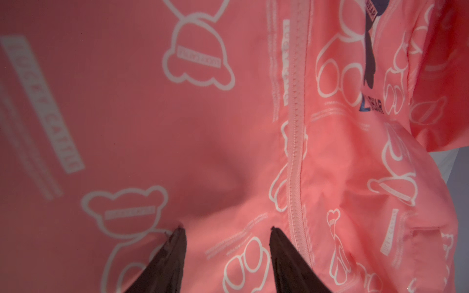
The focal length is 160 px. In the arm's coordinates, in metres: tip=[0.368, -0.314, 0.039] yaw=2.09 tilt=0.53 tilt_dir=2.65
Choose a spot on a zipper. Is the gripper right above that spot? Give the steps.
Zipper: at (295, 127)
Going straight down, the gripper lands at: (225, 226)
Error right in the picture ≈ 0.052 m
Error up in the picture ≈ 0.058 m
Picture right, in the arm's axes = (cos(yaw), sin(yaw)) = (cos(2.09), sin(2.09)) = (-0.496, 0.868)
Picture up, in the arm's axes = (-sin(yaw), cos(yaw)) = (-0.868, -0.496)
Move = error right × picture right + error up × picture up = 0.052 × (-0.496, 0.868) + 0.058 × (-0.868, -0.496) = (-0.076, 0.016) m
New position = tip + move = (0.368, -0.314) + (-0.076, 0.016) = (0.292, -0.298) m
Length of the move = √((-0.076)² + 0.016²) = 0.078 m
Lined up (within 0.02 m)? 0.078 ≥ 0.02, so no
